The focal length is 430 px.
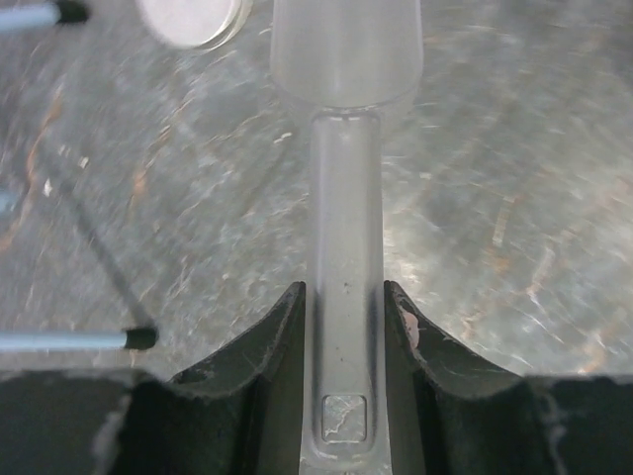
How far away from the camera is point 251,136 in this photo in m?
0.32

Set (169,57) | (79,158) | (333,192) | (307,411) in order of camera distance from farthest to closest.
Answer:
(79,158) > (169,57) > (333,192) > (307,411)

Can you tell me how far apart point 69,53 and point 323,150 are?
310 millimetres

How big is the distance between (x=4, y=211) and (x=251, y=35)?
24.8 cm

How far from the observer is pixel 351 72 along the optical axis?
0.557 ft

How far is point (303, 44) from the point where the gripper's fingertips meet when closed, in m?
0.10

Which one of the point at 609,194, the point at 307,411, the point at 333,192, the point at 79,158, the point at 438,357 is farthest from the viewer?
the point at 79,158

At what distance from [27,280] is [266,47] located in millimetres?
314

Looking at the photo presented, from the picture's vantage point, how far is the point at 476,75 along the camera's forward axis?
264 millimetres

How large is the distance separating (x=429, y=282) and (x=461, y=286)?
2.2cm

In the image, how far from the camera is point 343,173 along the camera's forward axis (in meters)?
0.15

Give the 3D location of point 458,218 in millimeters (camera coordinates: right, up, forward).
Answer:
(96, 13, 282)

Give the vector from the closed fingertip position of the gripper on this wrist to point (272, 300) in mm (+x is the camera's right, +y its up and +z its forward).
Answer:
(-44, -30, 189)

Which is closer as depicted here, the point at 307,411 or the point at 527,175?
the point at 307,411

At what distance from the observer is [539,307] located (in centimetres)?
27.3

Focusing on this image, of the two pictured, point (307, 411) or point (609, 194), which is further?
point (609, 194)

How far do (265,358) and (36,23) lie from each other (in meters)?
0.35

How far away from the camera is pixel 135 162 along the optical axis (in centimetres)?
35.8

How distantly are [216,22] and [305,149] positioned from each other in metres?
0.11

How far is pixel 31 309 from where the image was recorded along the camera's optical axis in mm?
424

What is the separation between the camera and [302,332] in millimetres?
114

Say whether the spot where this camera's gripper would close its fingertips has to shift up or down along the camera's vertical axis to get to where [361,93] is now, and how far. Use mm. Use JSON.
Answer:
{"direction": "up", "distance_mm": 76}

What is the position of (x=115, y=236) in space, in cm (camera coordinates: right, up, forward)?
(-17.0, 0.1, 37.7)

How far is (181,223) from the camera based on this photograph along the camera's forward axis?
353 mm

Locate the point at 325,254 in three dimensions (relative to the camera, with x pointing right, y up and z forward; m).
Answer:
(0.003, -0.006, 0.145)

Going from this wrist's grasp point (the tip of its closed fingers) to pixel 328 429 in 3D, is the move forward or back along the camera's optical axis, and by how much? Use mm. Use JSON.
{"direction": "back", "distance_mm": 22}

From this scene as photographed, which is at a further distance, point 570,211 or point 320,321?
point 570,211
